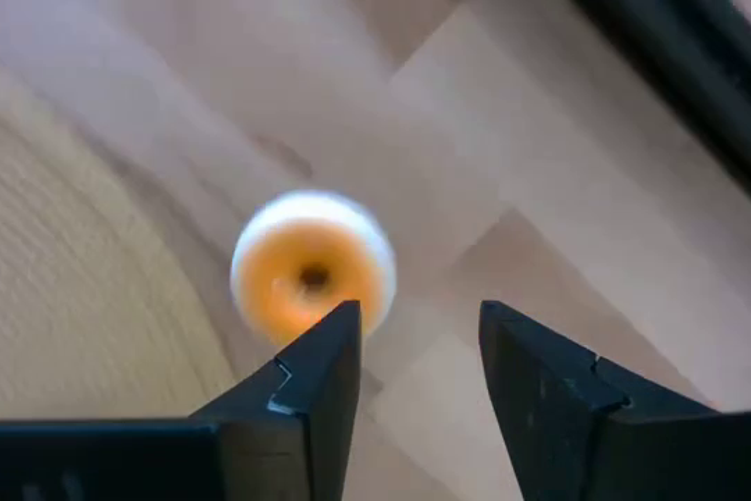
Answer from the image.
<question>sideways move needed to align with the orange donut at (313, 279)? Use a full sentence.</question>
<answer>Seen from the wrist camera, the orange donut at (313, 279) is offset from the fingertips by 1.2 in to the left.</answer>
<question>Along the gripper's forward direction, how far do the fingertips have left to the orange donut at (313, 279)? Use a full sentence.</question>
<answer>The approach-axis offset between the TCP and the orange donut at (313, 279) is 0.9 in.</answer>
